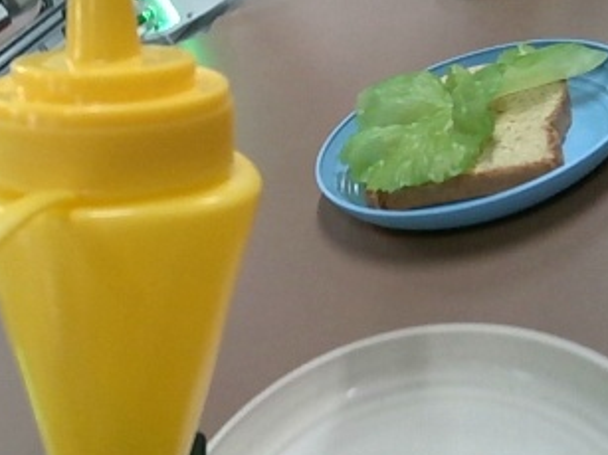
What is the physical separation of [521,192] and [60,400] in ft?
1.117

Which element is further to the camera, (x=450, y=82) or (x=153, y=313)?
(x=450, y=82)

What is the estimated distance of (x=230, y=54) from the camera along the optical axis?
0.895 metres

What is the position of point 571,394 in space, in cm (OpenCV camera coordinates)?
(10.0, 6.3, 30.8)

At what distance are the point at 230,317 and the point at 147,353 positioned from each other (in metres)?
0.360

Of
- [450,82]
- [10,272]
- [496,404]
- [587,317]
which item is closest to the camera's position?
[10,272]

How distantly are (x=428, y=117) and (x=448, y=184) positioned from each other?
0.210 feet

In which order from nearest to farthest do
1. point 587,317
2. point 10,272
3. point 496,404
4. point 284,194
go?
1. point 10,272
2. point 496,404
3. point 587,317
4. point 284,194

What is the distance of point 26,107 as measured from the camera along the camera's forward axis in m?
0.094

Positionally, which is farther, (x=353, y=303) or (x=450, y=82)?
(x=450, y=82)

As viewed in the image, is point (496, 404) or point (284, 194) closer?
point (496, 404)

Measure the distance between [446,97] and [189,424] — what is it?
1.387ft

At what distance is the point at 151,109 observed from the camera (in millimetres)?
96

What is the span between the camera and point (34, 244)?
94mm

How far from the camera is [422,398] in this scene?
0.341 meters

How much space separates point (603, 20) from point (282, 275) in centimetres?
31.6

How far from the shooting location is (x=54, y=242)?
94 millimetres

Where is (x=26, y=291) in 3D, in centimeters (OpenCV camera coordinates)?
(-3.7, 0.9, 9.8)

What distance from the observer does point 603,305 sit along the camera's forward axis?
362 millimetres

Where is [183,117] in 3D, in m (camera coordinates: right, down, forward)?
(-0.016, -0.014, 0.098)

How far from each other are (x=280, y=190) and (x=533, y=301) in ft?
0.772

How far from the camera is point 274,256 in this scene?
500mm

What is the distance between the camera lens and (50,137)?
0.306 feet
